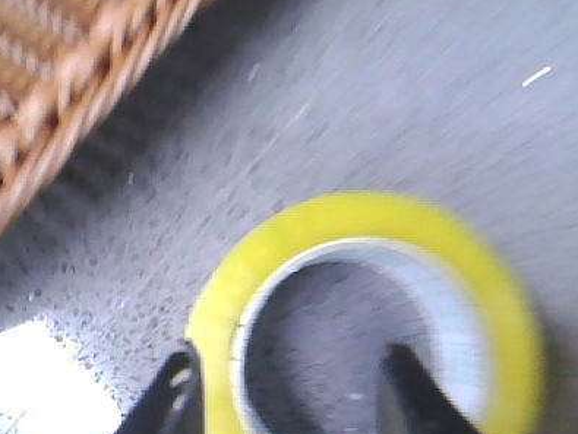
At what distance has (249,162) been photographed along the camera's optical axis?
274 millimetres

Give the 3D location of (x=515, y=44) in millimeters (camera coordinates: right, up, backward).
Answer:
(90, 69, -287)

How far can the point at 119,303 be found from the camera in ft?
0.866

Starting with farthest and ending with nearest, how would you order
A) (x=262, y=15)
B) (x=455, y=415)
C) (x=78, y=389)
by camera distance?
(x=262, y=15), (x=78, y=389), (x=455, y=415)

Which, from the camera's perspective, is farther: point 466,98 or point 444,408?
point 466,98

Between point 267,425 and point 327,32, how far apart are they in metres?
0.152

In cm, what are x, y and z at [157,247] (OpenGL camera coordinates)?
(-4.9, -1.1, -26.7)

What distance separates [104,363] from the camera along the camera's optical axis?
26.1 cm

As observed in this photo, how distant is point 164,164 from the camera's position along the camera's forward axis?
0.890 ft

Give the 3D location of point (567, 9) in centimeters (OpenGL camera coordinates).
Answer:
(11.2, 8.4, -29.0)

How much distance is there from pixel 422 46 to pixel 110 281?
151mm

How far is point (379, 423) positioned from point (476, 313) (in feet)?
0.438

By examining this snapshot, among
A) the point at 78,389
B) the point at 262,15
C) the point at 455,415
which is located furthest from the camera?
the point at 262,15

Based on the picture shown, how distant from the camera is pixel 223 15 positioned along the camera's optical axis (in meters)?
0.279

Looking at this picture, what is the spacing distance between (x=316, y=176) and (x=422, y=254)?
2.49 inches

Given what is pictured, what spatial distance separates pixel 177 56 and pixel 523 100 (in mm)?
137

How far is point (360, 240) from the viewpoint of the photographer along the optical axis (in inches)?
8.92

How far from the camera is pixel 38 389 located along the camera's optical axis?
25.8 centimetres

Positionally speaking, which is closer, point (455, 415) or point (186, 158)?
point (455, 415)

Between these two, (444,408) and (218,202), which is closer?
(444,408)

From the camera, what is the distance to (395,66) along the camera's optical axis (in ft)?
0.927

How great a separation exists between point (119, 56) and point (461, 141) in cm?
13.9

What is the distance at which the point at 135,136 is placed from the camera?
271 mm
